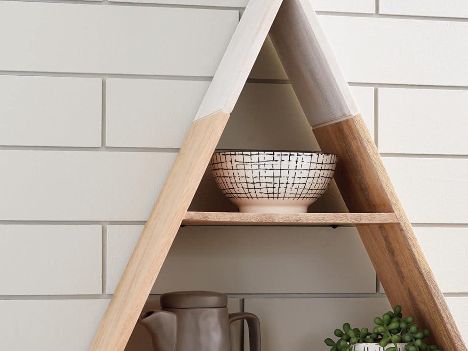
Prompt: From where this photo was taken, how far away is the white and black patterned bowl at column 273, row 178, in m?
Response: Approximately 1.358 m.

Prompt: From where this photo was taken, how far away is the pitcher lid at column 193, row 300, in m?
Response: Approximately 1.381 m.

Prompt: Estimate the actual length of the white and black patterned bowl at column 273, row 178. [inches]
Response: Approximately 5.6 in.

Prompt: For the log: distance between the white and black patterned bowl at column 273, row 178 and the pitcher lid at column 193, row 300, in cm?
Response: Approximately 17.8 cm.

